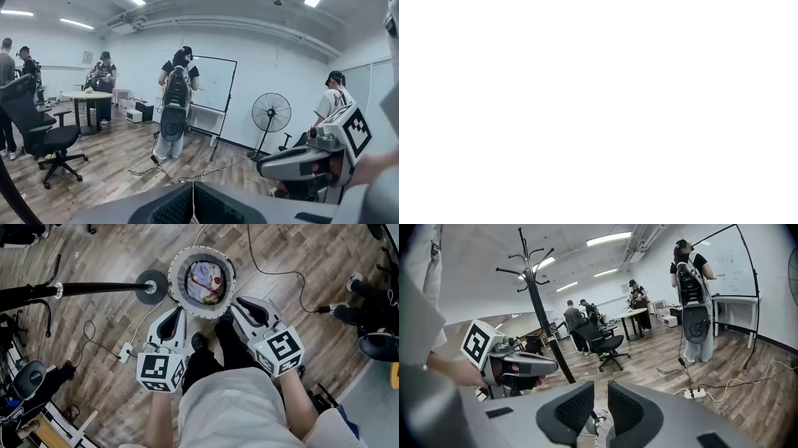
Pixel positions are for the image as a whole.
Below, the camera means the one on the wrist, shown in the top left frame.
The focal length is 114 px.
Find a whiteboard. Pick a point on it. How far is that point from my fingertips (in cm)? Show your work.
Where the fingertips would meet: at (199, 180), depth ≈ 11.0 cm
Whiteboard: at (213, 84), depth ≈ 189.0 cm
Forward = object depth - fingertip depth = 189.0 - 11.0 = 178.0 cm
Right of the fingertips ≈ 36.9 cm
Down from the fingertips ≈ -80.9 cm
Straight-line distance = √(forward² + right² + down²) = √(178.0² + 36.9² + (-80.9)²) = 199.0 cm
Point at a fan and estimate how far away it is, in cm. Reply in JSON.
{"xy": [271, 112], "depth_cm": 199.0}
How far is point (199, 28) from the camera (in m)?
2.504
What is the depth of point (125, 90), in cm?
350.7
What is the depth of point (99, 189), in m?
0.878
